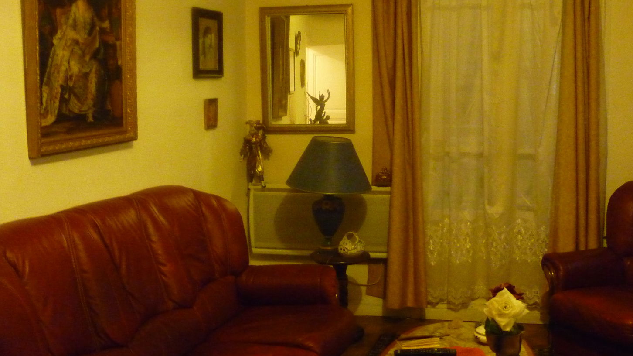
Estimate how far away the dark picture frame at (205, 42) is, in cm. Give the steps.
Edge pixels: (207, 9), (207, 77)
Physical size ≈ 36.4 cm
Size in the image = 77 - 9 = 68 px
Focal length ≈ 660 px
Distance from the camera = focal length * physical size / size in the image = 660 * 36.4 / 68 = 353.3 cm
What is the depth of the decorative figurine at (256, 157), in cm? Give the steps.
Edge pixels: (261, 123), (248, 183)
Physical size ≈ 37.1 cm
Size in the image = sqrt((261 - 248)^2 + (183 - 123)^2) = 61 px
Distance from the camera = focal length * physical size / size in the image = 660 * 37.1 / 61 = 401.4 cm
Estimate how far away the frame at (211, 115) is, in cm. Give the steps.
Edge pixels: (211, 98), (211, 129)
Physical size ≈ 17.2 cm
Size in the image = 129 - 98 = 31 px
Distance from the camera = focal length * physical size / size in the image = 660 * 17.2 / 31 = 366.2 cm
